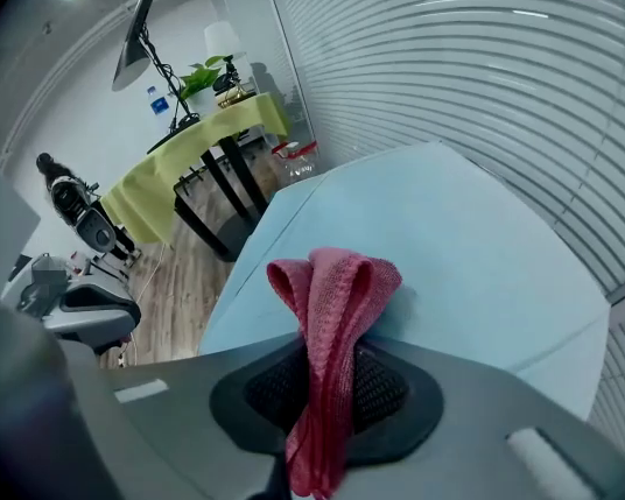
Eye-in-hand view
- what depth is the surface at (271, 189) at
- 1.594 m
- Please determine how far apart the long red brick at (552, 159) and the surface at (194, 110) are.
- not in the image
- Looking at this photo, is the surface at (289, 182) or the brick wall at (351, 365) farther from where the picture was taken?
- not in view
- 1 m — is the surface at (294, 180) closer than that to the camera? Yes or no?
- yes
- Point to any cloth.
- (330, 315)
